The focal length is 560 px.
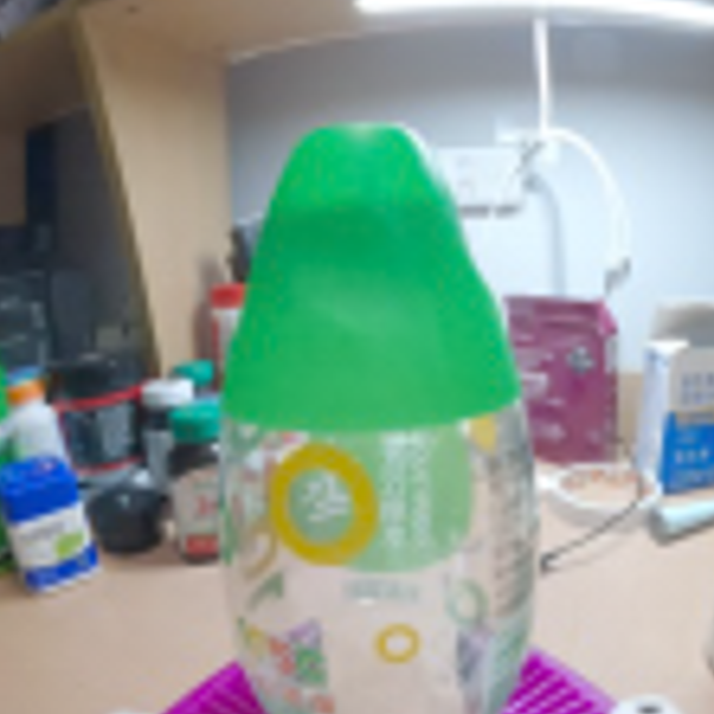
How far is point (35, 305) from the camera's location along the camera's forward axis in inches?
21.17

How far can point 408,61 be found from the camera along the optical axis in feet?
2.10

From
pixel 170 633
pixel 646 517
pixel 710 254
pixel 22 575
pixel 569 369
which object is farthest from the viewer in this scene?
pixel 710 254

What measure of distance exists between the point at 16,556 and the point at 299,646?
0.35m

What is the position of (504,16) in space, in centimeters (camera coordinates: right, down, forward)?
(14.3, -35.2, 48.2)

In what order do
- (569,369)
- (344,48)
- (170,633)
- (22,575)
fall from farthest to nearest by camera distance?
(344,48) > (569,369) > (22,575) > (170,633)

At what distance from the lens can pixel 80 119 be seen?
759mm

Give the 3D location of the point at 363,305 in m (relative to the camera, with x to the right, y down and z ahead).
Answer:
(0.001, -0.007, 0.076)

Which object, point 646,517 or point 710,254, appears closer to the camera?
point 646,517

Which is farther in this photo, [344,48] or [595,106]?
[344,48]

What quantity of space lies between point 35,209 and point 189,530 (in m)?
0.66

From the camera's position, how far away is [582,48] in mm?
592

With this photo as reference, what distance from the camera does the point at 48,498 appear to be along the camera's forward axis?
335mm

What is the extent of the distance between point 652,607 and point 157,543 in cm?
35.5

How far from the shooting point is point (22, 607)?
1.020 ft

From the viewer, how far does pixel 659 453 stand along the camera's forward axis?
1.355 feet

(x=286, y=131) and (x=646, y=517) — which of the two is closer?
(x=646, y=517)

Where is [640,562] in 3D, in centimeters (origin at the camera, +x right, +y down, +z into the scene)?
(19.2, 13.7, 32.9)

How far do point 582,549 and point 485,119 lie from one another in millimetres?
509

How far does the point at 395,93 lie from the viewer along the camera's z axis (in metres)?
0.65

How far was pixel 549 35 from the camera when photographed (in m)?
0.60

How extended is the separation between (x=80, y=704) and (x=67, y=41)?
0.55 meters

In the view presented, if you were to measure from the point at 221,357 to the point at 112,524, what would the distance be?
0.22 m
